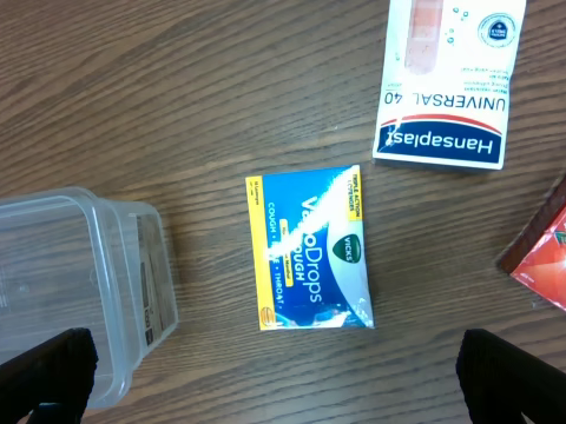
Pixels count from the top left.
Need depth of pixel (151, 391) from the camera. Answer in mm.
327
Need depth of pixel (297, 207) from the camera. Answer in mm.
266
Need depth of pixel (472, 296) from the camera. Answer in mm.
279
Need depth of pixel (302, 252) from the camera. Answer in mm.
266
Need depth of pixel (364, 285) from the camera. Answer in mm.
261
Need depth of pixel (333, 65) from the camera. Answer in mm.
289
